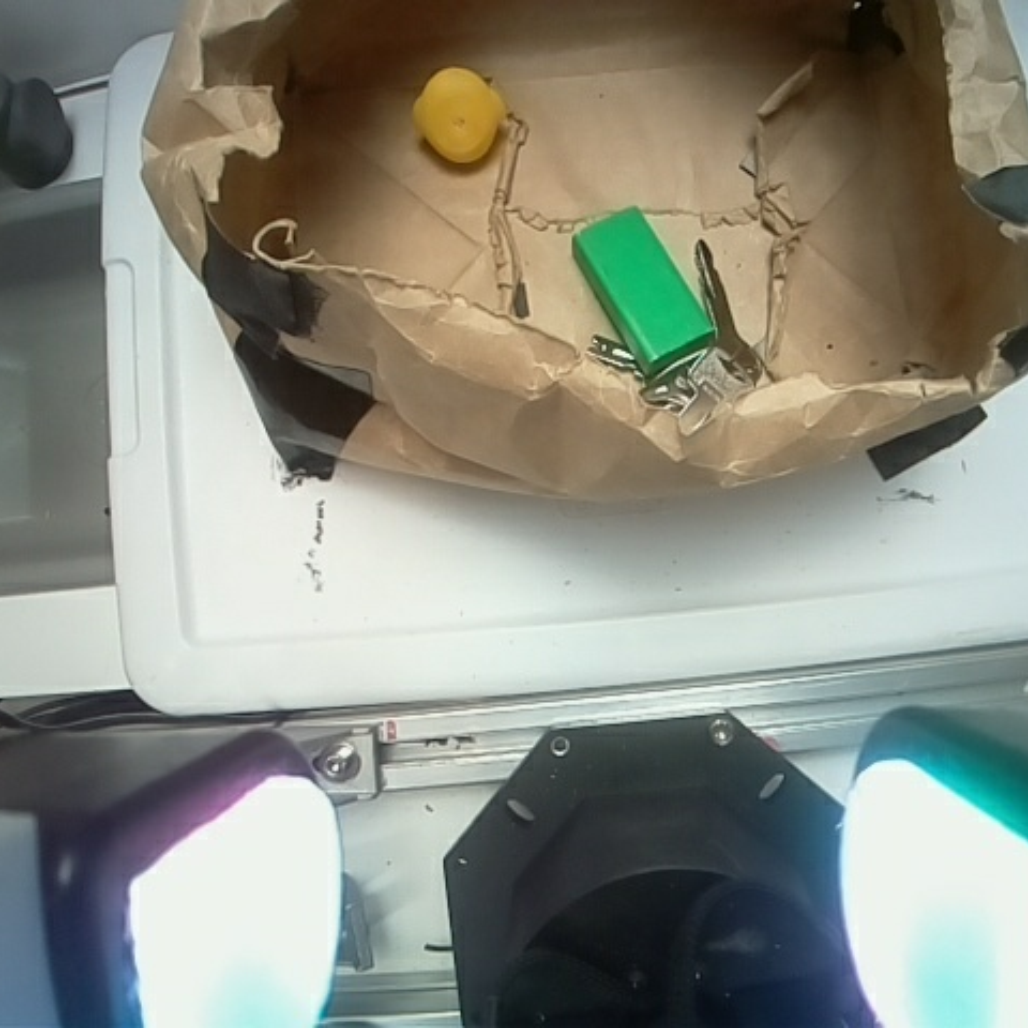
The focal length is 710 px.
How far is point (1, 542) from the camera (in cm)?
29.6
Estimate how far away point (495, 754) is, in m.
0.280
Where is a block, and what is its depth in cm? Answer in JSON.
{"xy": [645, 298], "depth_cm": 26.7}
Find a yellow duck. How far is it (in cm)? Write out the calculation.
Location: (457, 114)
Edge pixels: (436, 155), (483, 78)
Size in the image = √((483 − 436)² + (155 − 78)²) = 90 px
Actual size ≈ 3.4 cm
Distance = focal length × actual size / size in the image = 710 × 3.4 / 90 = 26.8 cm
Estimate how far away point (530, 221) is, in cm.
28.8
